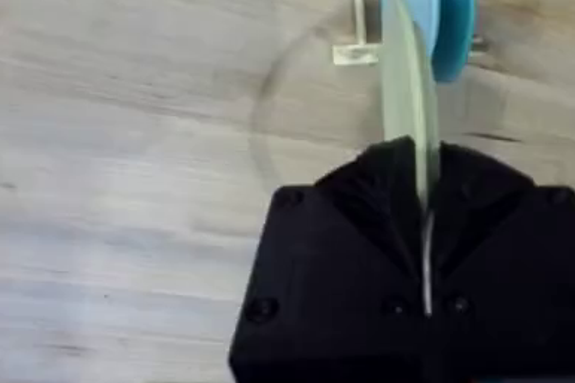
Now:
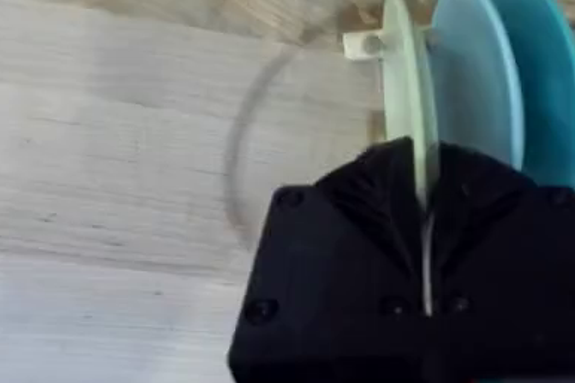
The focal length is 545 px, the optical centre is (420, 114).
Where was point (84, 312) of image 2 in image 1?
[138, 143]
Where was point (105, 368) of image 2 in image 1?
[151, 185]
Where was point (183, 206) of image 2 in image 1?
[211, 74]
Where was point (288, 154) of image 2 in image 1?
[285, 42]
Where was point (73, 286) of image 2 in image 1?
[132, 125]
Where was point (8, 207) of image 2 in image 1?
[89, 66]
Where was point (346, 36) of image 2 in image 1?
out of view
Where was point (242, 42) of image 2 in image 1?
out of view
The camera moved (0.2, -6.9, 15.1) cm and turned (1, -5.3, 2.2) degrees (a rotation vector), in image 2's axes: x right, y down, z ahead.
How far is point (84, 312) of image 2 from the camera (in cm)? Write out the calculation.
In image 1: (138, 143)
Lens distortion: small
Corrected for the turn = (138, 143) rotated by (-1, 5.3, -2.2) degrees = (200, 161)
Parallax in y = 161 − 312 = -151 px
Pixels from centre = 161 − 114 = 47 px
Depth = (focal length × move down − pixels from centre × move ahead) / parallax = (545 × (-6.9) − 47 × 15.1) / (-151) = (-3760.5 − 709.7) / (-151) = -4470.2 / (-151) = 29.6 cm
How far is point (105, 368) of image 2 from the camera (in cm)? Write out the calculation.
In image 1: (151, 185)
Lens distortion: small
Corrected for the turn = (151, 185) rotated by (-1, 5.3, -2.2) degrees = (213, 201)
Parallax in y = 201 − 368 = -167 px
Pixels from centre = 201 − 114 = 87 px
Depth = (focal length × move down − pixels from centre × move ahead) / parallax = (545 × (-6.9) − 87 × 15.1) / (-167) = (-3760.5 − 1313.7) / (-167) = -5074.2 / (-167) = 30.4 cm
